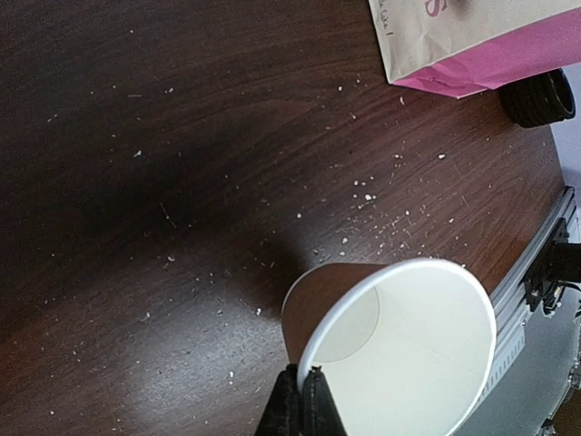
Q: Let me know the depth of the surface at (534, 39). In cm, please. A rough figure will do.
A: Looks like 14 centimeters.
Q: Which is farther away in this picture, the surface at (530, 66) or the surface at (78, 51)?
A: The surface at (530, 66) is further.
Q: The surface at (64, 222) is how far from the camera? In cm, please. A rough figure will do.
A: About 15 centimeters from the camera.
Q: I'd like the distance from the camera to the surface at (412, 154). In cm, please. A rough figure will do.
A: I'd say 26 centimeters.
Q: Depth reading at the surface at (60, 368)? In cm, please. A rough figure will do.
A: Roughly 15 centimeters from the viewpoint.
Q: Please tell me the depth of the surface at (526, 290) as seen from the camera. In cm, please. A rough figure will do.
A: Depth: 35 centimeters.
